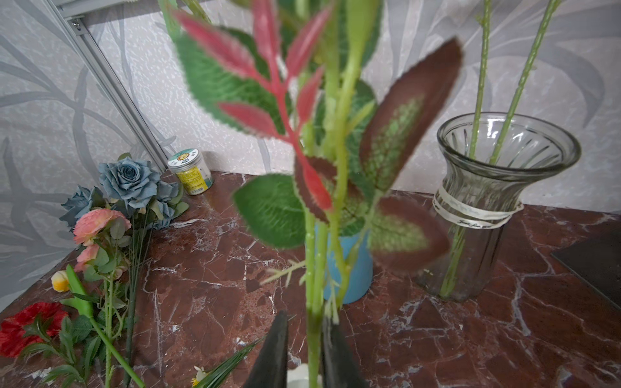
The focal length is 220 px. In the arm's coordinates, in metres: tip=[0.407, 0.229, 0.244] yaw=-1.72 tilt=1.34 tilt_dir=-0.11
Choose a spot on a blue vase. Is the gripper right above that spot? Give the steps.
Blue vase: pixel (361, 276)
Spot straight below the gripper: (304, 320)
Gap right in the image ≈ 0.046 m
Gap up in the image ≈ 0.118 m
Image right, in the arm's axes = (cos(yaw), sin(yaw)) = (cos(-1.72), sin(-1.72)) = (-0.149, -0.989)
Image up, in the arm's axes = (-sin(yaw), cos(yaw)) = (0.989, -0.149)
Move = gap right · image right + gap up · image up = 0.046 · (-0.149, -0.989) + 0.118 · (0.989, -0.149) = (0.110, -0.063) m
Target = tip + move = (0.407, 0.229) + (0.110, -0.063) = (0.517, 0.166) m
Distance to move = √(0.110² + (-0.063)²) = 0.127 m
Lined up (within 0.02 m)? 0.127 ≥ 0.02, so no
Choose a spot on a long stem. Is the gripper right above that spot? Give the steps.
Long stem: pixel (501, 140)
Spot straight below the gripper: (304, 320)
Gap right in the image ≈ 0.198 m
Gap up in the image ≈ 0.165 m
Image right, in the arm's axes = (cos(yaw), sin(yaw)) = (cos(-1.72), sin(-1.72)) = (-0.149, -0.989)
Image up, in the arm's axes = (-sin(yaw), cos(yaw)) = (0.989, -0.149)
Move = gap right · image right + gap up · image up = 0.198 · (-0.149, -0.989) + 0.165 · (0.989, -0.149) = (0.134, -0.220) m
Target = tip + move = (0.407, 0.229) + (0.134, -0.220) = (0.541, 0.009) m
Distance to move = √(0.134² + (-0.220)²) = 0.258 m
Lined up (within 0.02 m)? 0.258 ≥ 0.02, so no
